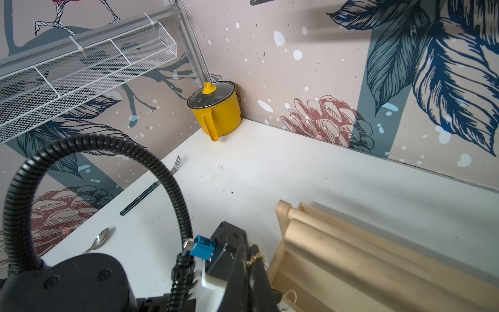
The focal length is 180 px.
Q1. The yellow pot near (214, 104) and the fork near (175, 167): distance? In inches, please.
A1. 8.8

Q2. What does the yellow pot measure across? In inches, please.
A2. 5.9

